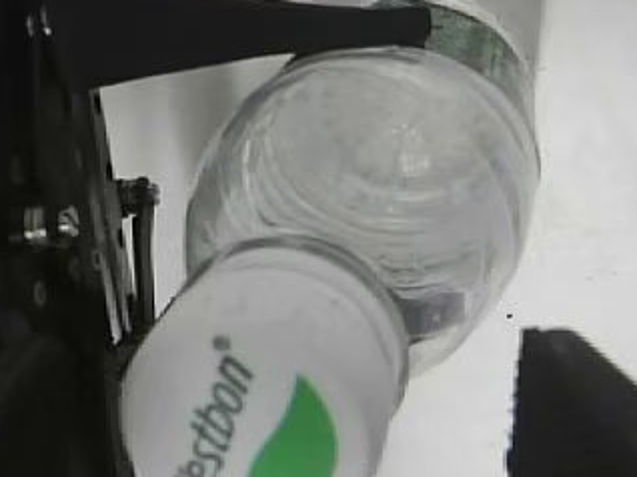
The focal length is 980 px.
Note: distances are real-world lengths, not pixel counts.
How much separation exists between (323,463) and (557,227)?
0.612 feet

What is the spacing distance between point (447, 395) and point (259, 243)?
198 mm

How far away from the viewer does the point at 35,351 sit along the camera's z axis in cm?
11.0

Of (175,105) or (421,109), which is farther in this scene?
(175,105)

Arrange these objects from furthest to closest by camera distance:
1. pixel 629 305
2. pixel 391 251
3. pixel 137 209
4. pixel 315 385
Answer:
pixel 629 305 → pixel 137 209 → pixel 391 251 → pixel 315 385

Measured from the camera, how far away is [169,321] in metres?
0.120

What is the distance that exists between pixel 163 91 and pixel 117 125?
0.067 ft

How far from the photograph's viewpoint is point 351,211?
15.6cm

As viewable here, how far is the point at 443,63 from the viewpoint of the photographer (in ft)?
0.582

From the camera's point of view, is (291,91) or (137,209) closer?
(291,91)

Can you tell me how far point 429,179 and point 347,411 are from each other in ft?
0.184

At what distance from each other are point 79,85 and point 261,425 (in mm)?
97

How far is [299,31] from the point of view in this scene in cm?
18.7

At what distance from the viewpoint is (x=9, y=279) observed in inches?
7.29

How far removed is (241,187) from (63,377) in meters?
0.053

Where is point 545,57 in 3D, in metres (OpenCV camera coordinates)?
(0.062, -0.049, 0.268)

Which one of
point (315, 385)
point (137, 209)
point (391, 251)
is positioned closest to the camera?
point (315, 385)

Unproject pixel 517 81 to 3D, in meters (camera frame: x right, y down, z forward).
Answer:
(0.048, -0.038, 0.236)

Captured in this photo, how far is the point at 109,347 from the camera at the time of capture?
0.212 meters

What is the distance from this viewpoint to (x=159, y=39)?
186 mm

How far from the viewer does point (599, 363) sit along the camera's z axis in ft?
0.352

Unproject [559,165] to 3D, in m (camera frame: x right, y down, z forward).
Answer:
(0.068, -0.021, 0.278)

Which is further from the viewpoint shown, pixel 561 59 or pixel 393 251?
pixel 561 59
